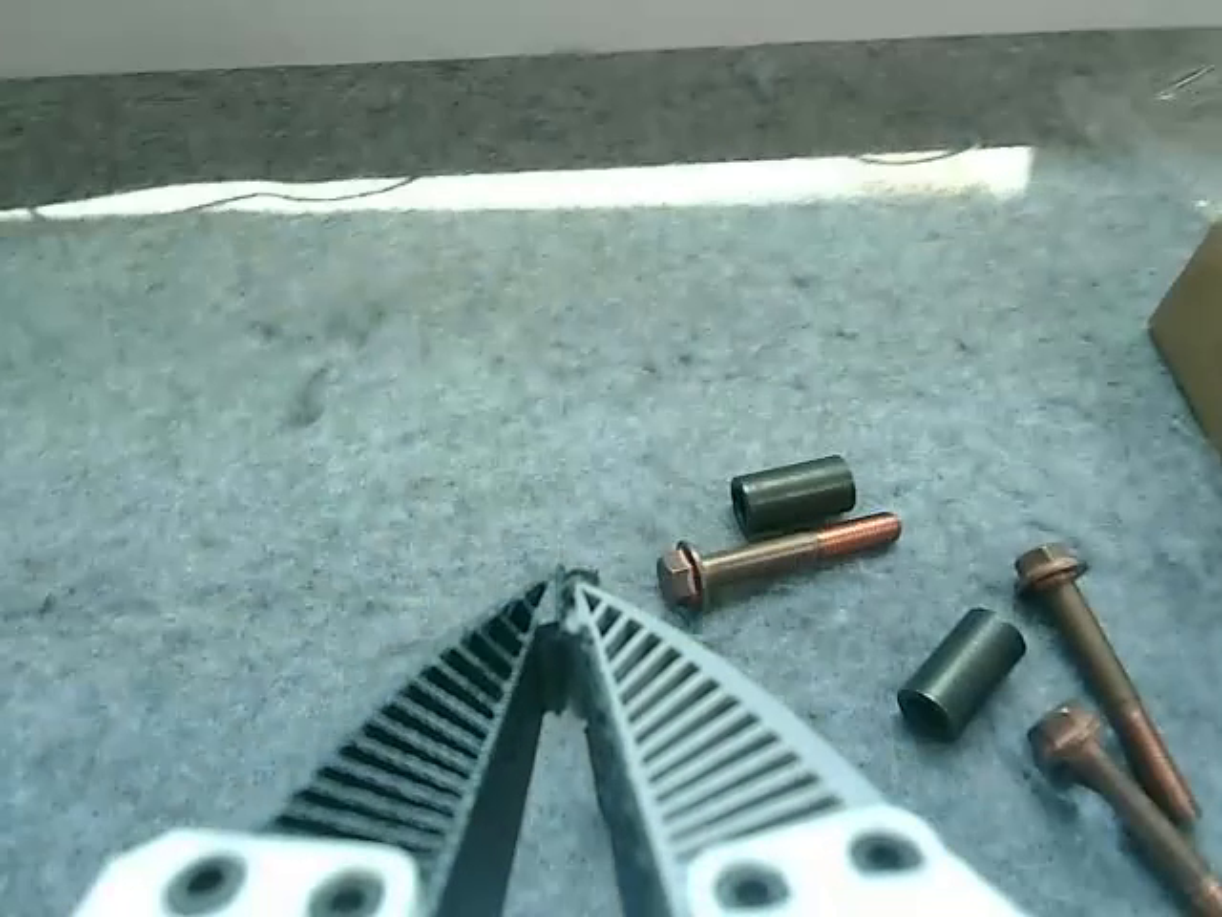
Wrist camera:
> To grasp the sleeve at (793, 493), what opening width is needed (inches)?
0.8 inches
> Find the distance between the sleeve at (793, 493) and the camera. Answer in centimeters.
About 25.6 centimeters from the camera.
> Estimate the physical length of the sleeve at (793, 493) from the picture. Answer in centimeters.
About 3.7 centimeters.
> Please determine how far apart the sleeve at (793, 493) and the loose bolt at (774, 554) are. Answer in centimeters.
Estimated: 2.0 centimeters.
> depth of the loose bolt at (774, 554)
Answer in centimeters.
It's roughly 25.0 centimeters from the lens.
